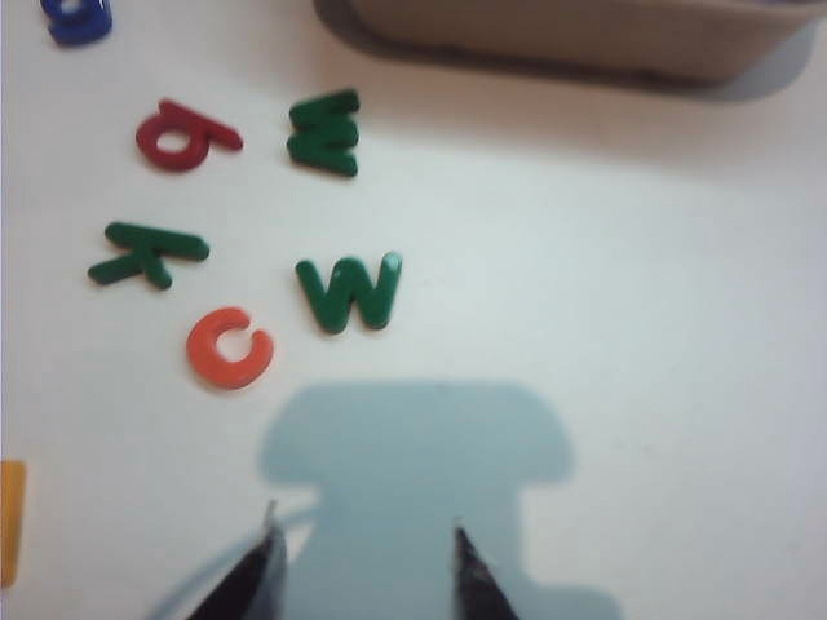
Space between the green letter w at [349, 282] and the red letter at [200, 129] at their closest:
5.0 cm
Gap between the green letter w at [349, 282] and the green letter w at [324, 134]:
3.2 cm
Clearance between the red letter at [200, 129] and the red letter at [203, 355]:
5.3 cm
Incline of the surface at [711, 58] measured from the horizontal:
71°
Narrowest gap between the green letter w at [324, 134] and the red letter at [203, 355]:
5.4 cm
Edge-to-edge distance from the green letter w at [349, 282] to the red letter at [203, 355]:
1.4 cm
